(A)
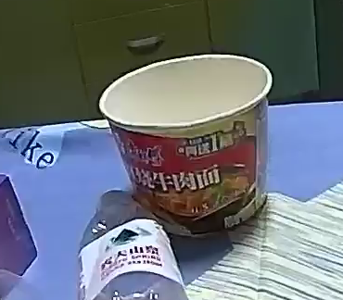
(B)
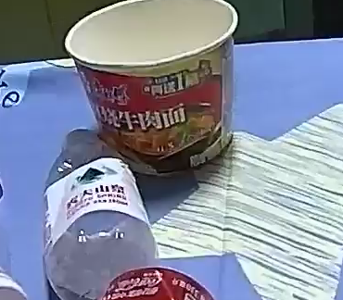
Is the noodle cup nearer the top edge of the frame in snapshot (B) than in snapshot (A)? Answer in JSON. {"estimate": "yes"}
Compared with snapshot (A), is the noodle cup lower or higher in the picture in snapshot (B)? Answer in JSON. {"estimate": "higher"}
